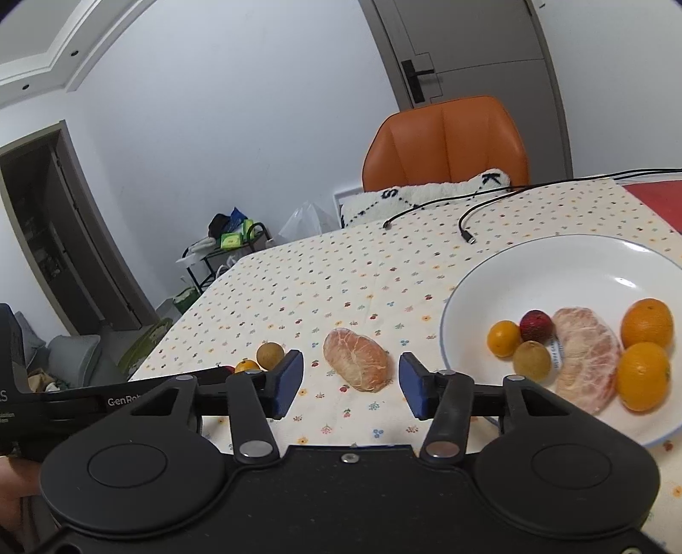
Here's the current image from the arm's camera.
(1) Is the camera closer to pixel (x=317, y=110) than to the peeled pomelo segment at pixel (x=355, y=359)?
Solution: no
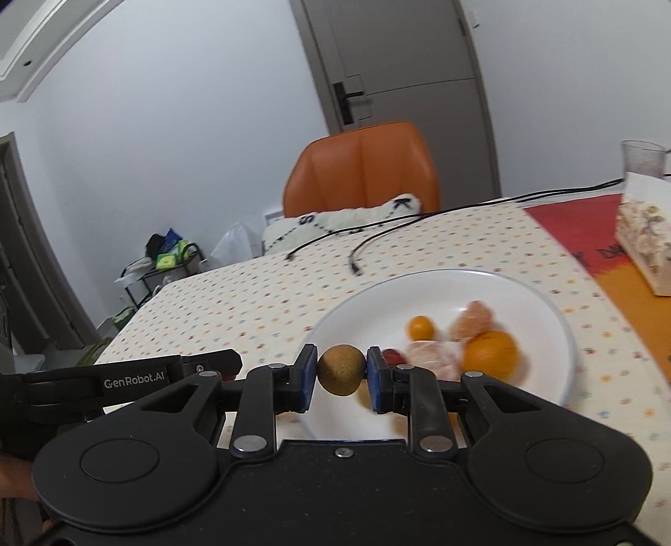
(2) Is the camera closer to the brown round fruit at pixel (x=341, y=370) than to the white plate at pixel (x=420, y=289)?
Solution: yes
